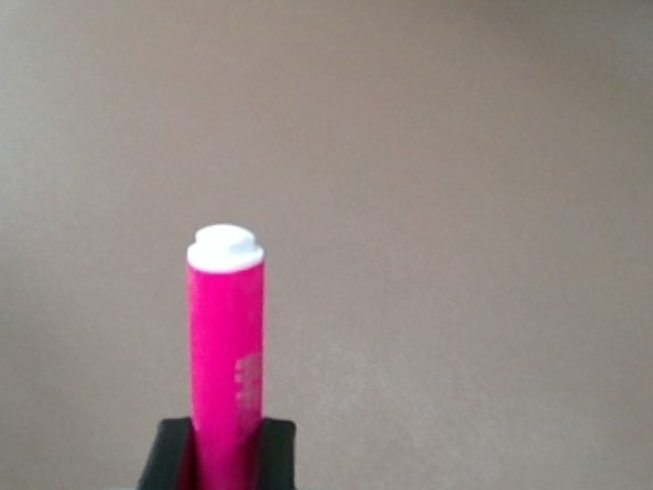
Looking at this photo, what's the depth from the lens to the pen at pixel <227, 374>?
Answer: Roughly 0.134 metres.
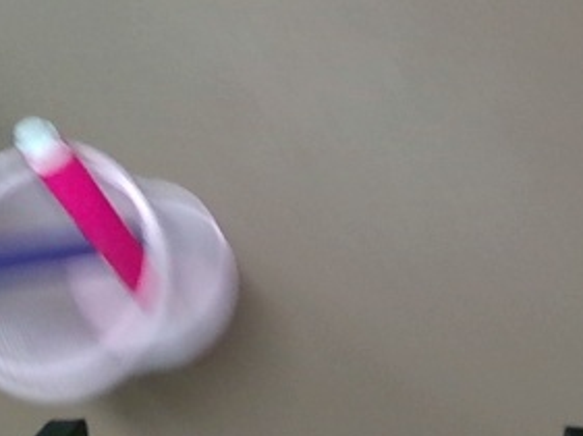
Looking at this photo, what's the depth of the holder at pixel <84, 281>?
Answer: Roughly 0.383 metres.
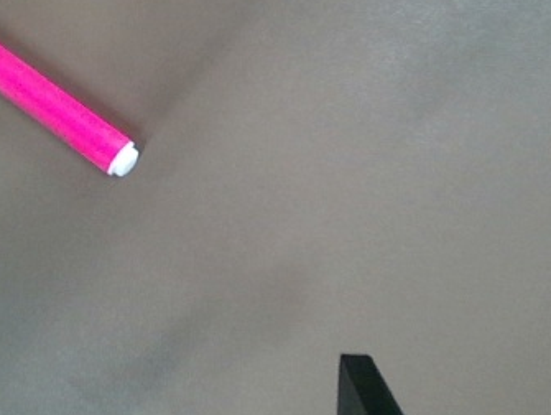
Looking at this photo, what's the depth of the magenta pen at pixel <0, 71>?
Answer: Roughly 0.229 metres.
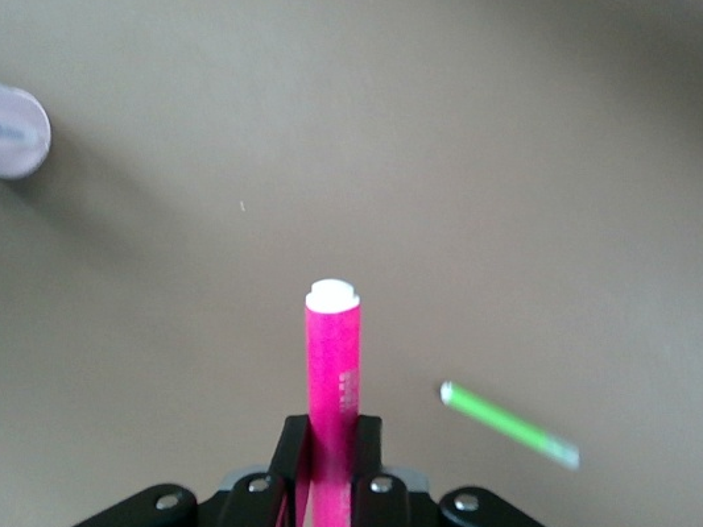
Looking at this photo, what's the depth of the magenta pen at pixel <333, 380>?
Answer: Roughly 0.136 metres.
